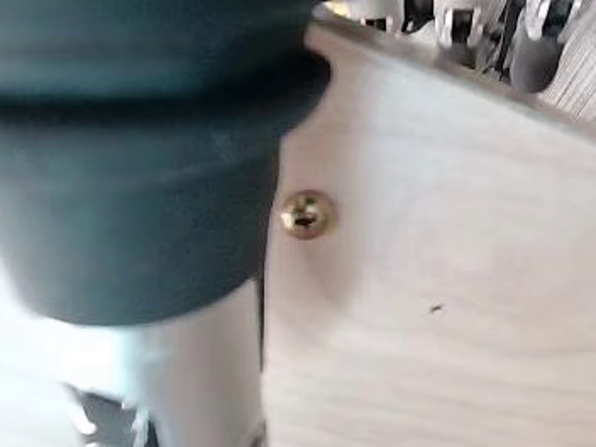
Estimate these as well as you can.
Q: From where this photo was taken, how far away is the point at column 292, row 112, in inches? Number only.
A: 2.5
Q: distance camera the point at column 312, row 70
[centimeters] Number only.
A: 6.5
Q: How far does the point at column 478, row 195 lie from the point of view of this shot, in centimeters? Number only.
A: 11.2
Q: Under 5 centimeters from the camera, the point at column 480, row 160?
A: No.
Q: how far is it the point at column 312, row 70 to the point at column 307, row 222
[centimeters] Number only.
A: 5.3
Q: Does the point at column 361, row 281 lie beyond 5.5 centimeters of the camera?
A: Yes.
